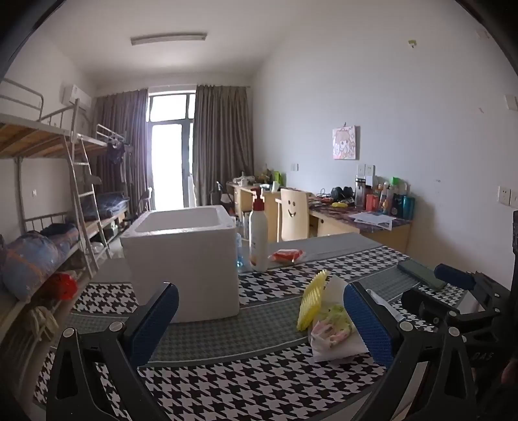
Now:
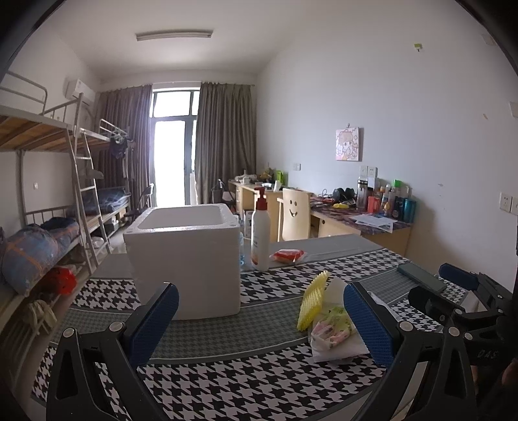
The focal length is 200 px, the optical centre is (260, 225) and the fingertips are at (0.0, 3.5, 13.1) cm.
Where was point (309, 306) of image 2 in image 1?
[309, 306]
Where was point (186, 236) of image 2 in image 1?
[183, 238]
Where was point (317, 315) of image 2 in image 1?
[317, 314]
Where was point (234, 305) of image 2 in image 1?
[233, 307]
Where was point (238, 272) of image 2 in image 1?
[236, 273]
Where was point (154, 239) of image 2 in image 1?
[152, 242]
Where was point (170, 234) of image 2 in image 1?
[167, 237]
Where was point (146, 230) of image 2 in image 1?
[143, 233]
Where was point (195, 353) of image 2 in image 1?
[194, 356]
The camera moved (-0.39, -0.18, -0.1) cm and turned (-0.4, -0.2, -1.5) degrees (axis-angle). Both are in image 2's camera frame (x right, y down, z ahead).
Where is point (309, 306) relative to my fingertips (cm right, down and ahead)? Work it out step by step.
Same point in image 1: (309, 306)
Lens distortion: small
With the camera's turn undone = (309, 306) rotated by (0.4, 0.2, 1.5) degrees = (307, 306)
Parallax in x = 307 - 309 = -2 px, too small to triangulate
Depth by eye ≈ 27.4 cm
Right of the camera ≈ 7.4 cm
Down from the camera ≈ 12.0 cm
Offset = (right, down, depth) - fingertips = (7.4, 12.0, 27.4) - (0.0, 3.5, 13.1) = (7.4, 8.5, 14.3) cm
Between the fingers? no
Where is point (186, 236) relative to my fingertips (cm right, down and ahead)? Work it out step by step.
Same point in image 1: (183, 238)
Lens distortion: small
With the camera's turn undone = (183, 238) rotated by (0.4, 0.2, 1.5) degrees = (184, 235)
Parallax in x = 184 - 186 = -2 px, too small to triangulate
Depth by eye ≈ 25.3 cm
Right of the camera ≈ -9.8 cm
Down from the camera ≈ 1.4 cm
Offset = (right, down, depth) - fingertips = (-9.8, 1.4, 25.3) - (0.0, 3.5, 13.1) = (-9.8, -2.1, 12.2) cm
Between the fingers? no
